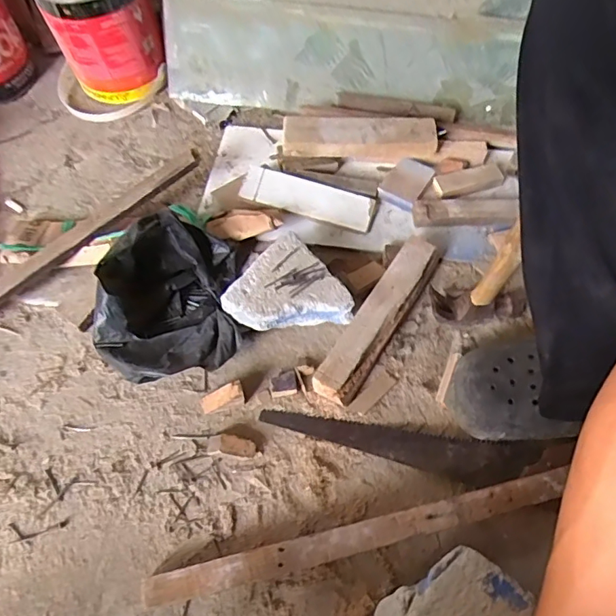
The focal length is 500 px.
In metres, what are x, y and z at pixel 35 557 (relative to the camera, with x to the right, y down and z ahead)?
(-0.271, 0.251, 0.497)

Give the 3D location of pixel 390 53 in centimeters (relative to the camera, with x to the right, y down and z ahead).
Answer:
(12.7, -37.1, 77.9)

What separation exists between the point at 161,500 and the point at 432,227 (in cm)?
49.0

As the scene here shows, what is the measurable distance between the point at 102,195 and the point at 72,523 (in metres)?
0.454

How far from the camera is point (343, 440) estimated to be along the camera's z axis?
545 mm

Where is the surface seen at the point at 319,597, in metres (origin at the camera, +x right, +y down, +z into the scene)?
(0.012, 0.285, 0.460)

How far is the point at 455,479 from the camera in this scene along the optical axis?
509mm

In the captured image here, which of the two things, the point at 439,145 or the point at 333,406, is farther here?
the point at 439,145

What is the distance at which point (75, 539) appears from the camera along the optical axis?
50.4cm

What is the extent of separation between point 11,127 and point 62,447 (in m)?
0.531

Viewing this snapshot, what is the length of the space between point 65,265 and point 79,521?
31.8cm

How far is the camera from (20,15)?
33.56 inches

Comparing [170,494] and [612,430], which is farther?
[170,494]

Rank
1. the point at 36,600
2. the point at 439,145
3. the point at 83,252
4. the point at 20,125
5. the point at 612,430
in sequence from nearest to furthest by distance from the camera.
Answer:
1. the point at 612,430
2. the point at 36,600
3. the point at 83,252
4. the point at 439,145
5. the point at 20,125

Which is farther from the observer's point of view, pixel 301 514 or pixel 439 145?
pixel 439 145

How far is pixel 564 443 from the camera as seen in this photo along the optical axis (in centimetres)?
49.8

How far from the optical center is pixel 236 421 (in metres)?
0.570

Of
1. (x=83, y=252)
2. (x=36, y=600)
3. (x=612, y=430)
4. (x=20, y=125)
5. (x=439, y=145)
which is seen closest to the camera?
(x=612, y=430)

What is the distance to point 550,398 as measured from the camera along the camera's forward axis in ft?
1.494

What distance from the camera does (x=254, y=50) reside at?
0.805 meters

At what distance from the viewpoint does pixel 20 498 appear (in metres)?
0.527

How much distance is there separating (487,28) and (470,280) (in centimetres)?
38.3

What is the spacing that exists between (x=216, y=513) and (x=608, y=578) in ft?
1.277
